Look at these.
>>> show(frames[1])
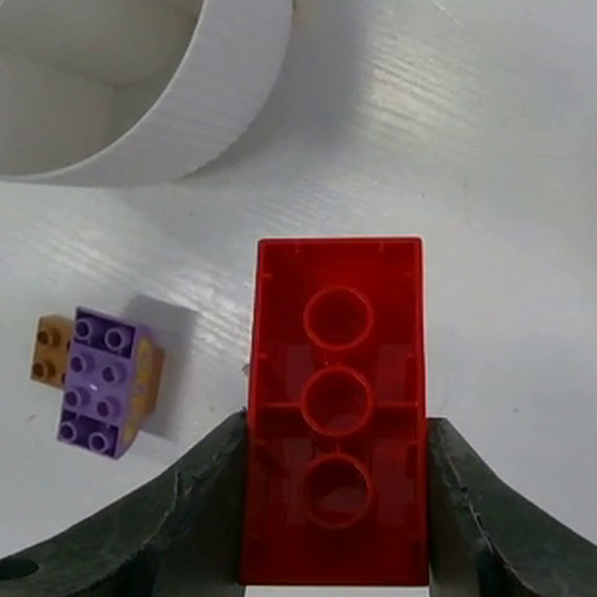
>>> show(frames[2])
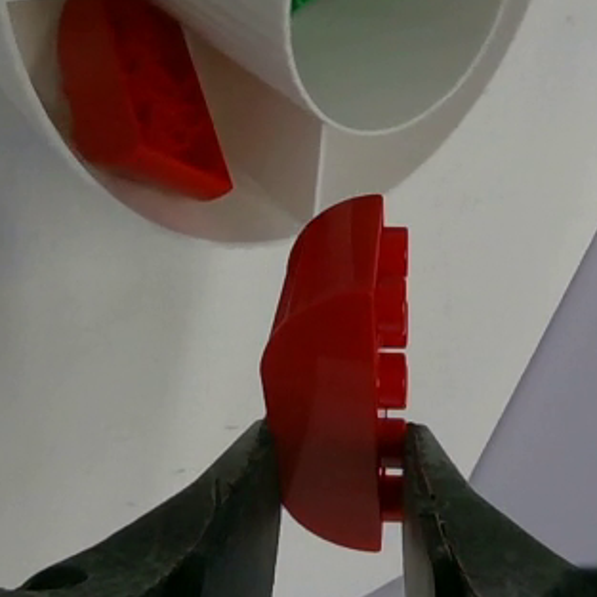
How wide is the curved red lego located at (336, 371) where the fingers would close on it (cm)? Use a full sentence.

Edge to edge, the curved red lego located at (336, 371) spans 2.6 centimetres.

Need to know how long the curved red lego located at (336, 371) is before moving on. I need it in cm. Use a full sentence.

From one end to the other, the curved red lego located at (336, 371) is roughly 6.5 centimetres.

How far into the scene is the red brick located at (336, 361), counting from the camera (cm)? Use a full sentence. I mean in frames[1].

The estimated depth of the red brick located at (336, 361) from the camera is 13.6 centimetres.

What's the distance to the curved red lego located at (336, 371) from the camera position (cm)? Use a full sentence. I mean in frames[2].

The camera is separated from the curved red lego located at (336, 371) by 12.3 centimetres.

